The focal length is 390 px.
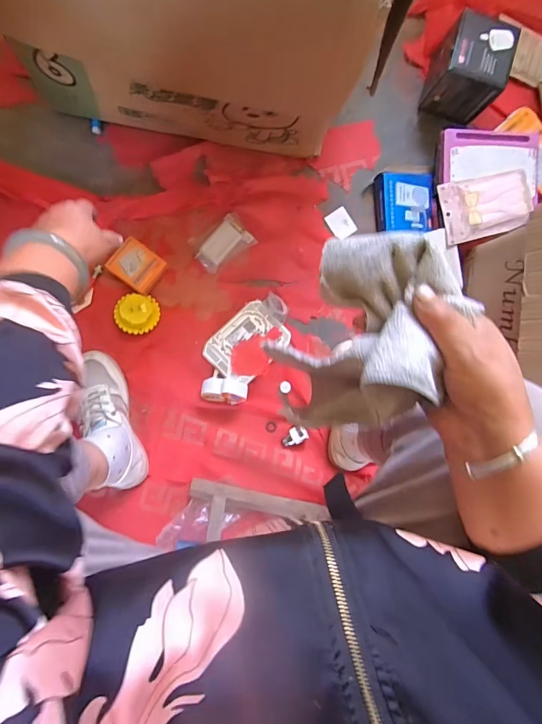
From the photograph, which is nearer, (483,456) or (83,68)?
(483,456)

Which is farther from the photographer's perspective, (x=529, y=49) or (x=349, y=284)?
(x=529, y=49)

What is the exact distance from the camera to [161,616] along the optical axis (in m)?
0.22

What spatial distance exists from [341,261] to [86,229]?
0.27 m

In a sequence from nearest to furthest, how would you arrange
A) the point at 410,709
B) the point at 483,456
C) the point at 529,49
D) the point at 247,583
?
the point at 410,709 → the point at 247,583 → the point at 483,456 → the point at 529,49

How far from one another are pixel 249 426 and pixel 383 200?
19.78 inches

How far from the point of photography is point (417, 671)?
19.1cm

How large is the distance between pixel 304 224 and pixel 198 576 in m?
0.65

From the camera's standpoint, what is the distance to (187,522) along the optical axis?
71.9 centimetres

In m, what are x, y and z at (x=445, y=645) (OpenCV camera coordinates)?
(0.087, 0.141, 0.198)

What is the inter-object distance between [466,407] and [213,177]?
63.0cm

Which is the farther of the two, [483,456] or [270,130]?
[270,130]

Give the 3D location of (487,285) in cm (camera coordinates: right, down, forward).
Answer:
(38.2, -13.5, 69.8)

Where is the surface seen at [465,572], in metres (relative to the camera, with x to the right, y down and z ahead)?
(0.120, 0.131, 0.247)

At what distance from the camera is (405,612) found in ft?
0.70

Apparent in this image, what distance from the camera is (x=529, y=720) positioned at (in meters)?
0.16

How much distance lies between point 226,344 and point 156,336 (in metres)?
0.13

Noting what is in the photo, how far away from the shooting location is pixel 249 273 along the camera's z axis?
2.444 ft

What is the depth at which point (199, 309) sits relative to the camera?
2.393 feet

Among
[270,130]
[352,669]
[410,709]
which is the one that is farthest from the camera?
[270,130]

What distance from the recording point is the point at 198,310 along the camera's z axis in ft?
2.39

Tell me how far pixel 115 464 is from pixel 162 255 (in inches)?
14.64

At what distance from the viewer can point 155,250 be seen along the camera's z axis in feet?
2.34
